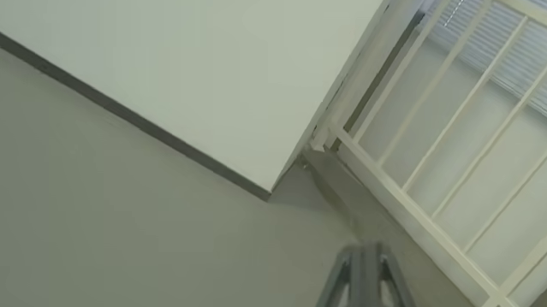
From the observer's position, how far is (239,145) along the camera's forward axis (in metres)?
1.315

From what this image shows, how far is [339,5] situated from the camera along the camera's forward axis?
1.136 metres

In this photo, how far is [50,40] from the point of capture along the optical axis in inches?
55.79

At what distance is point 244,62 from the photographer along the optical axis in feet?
4.106

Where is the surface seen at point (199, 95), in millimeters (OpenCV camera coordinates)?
(-208, -166, 1313)

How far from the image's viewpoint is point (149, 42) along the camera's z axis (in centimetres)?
132.3

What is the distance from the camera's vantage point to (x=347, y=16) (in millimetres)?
1136

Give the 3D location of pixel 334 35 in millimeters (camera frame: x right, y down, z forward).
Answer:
(165, -322, 1158)

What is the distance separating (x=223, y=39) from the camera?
1.255 metres

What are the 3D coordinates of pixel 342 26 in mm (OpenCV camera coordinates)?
(186, -343, 1146)

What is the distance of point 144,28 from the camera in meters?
1.318

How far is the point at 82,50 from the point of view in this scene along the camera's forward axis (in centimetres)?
139.2
